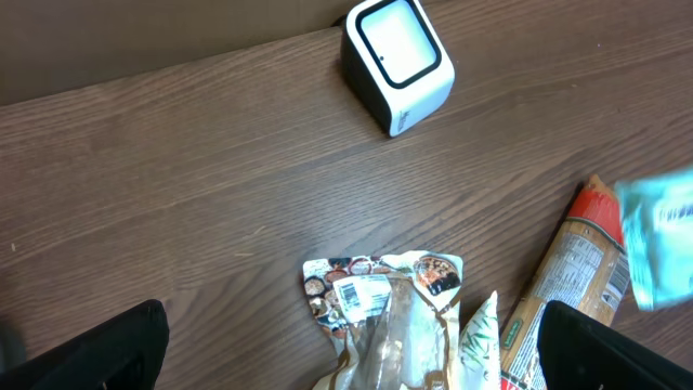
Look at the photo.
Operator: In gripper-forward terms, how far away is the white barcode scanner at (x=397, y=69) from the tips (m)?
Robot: approximately 0.300 meters
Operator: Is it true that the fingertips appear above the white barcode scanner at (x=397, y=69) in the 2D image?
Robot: no
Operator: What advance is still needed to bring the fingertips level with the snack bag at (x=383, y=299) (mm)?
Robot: approximately 170 millimeters
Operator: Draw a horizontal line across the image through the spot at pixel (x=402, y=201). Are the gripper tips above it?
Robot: no
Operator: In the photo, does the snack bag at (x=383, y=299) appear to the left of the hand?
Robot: no
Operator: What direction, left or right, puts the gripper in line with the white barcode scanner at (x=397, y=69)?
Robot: right
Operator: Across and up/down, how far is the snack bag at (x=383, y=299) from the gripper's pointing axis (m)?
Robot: right 0.032 meters and down 0.148 meters
